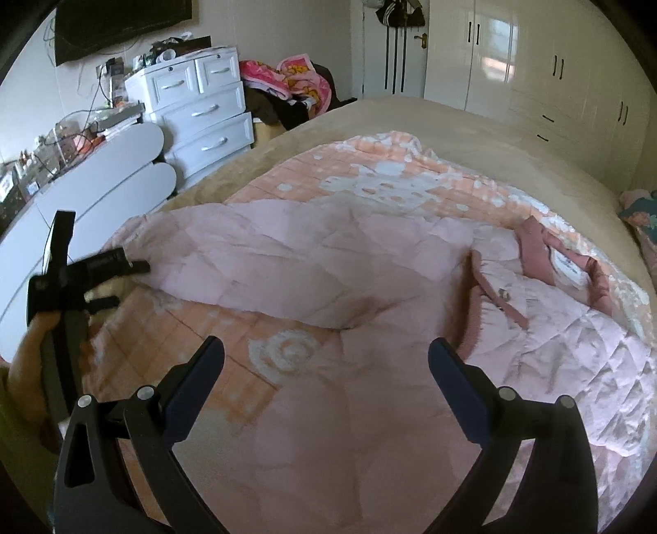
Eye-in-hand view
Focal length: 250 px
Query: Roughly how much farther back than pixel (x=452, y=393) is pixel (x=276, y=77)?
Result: 1.061 m behind.
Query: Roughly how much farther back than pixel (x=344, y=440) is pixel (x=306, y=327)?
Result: 0.093 m behind.
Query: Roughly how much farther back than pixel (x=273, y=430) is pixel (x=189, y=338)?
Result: 0.069 m behind.
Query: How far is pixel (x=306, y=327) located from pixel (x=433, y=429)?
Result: It comes to 0.152 m.
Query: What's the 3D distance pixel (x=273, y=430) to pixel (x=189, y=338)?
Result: Straight line: 0.132 m.
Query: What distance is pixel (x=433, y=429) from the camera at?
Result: The camera is 0.153 m from pixel (x=433, y=429).
